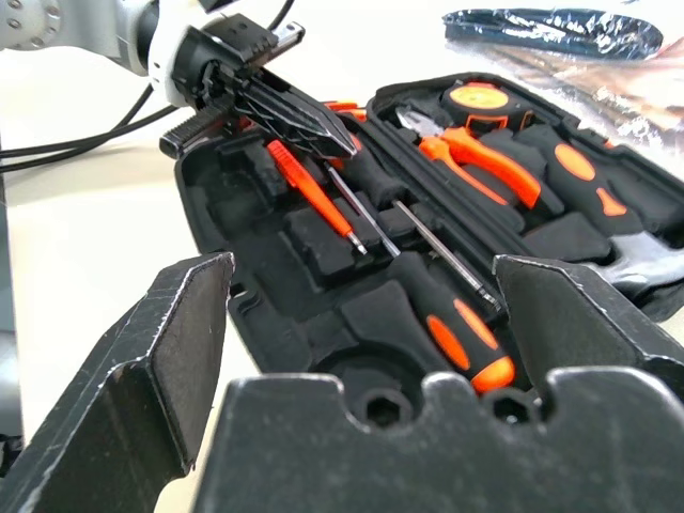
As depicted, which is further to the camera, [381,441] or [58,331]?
[58,331]

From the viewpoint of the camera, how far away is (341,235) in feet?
0.813

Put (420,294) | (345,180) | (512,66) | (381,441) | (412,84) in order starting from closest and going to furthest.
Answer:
(381,441)
(420,294)
(345,180)
(412,84)
(512,66)

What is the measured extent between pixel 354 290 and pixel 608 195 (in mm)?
175

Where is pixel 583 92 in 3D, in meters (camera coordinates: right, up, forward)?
(0.229, 0.151, 0.391)

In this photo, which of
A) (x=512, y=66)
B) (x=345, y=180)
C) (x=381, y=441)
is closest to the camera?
(x=381, y=441)

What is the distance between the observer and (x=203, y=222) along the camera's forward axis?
24.6 centimetres

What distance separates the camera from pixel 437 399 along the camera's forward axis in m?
0.050

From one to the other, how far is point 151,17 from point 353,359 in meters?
0.214

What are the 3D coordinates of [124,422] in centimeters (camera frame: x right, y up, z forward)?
(-3.0, -2.3, 5.8)

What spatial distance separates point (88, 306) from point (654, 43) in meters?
0.509

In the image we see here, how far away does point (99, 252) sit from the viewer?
26.3 cm

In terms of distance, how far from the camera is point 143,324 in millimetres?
63

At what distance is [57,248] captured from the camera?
264mm

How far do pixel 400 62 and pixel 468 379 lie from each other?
377mm

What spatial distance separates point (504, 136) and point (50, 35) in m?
0.298

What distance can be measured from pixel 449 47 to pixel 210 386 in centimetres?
50.6

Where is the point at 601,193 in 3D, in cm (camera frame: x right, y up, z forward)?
(16.6, 3.8, 26.5)

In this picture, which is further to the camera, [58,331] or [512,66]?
[512,66]

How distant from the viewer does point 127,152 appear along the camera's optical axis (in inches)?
13.17

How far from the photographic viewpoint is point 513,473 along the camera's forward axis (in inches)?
1.65

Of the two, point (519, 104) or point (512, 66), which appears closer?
point (519, 104)

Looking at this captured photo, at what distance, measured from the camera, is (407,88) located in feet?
1.156
